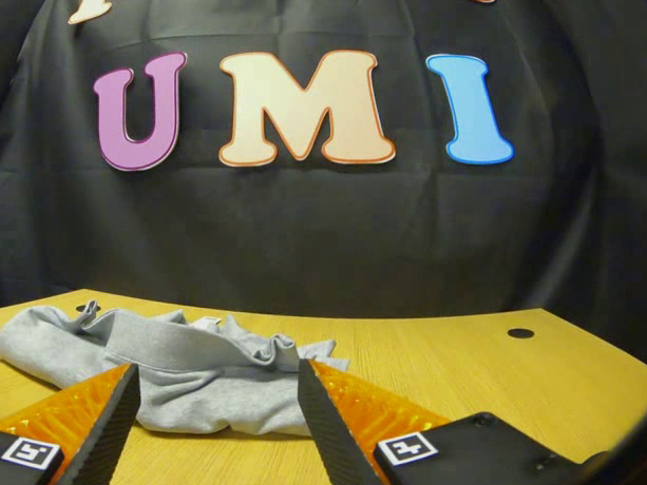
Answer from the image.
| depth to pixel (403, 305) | 656 mm |
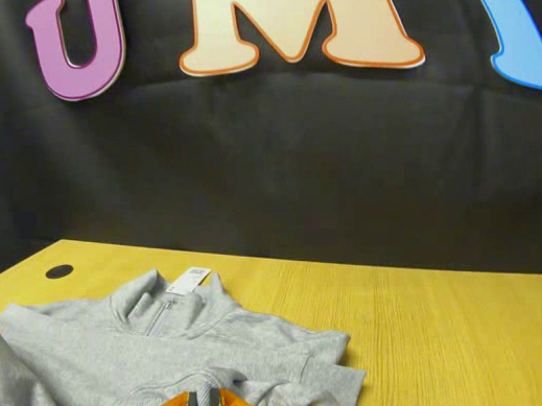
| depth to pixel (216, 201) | 525 mm |
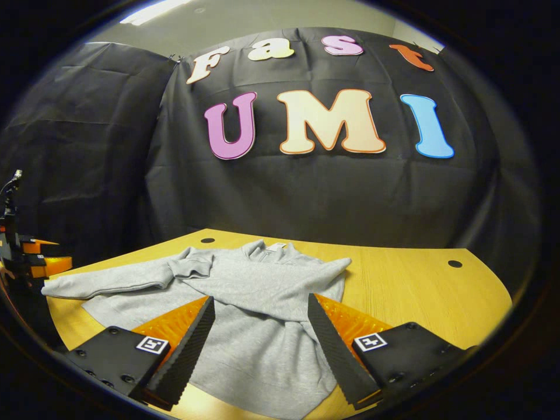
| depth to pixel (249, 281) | 338 mm |
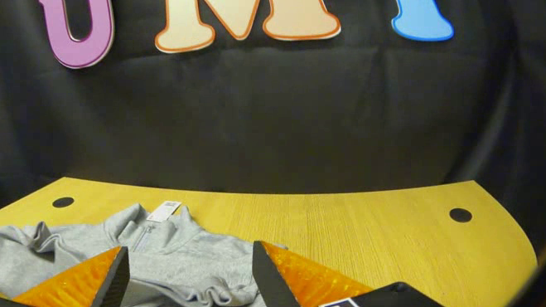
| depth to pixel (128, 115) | 492 mm |
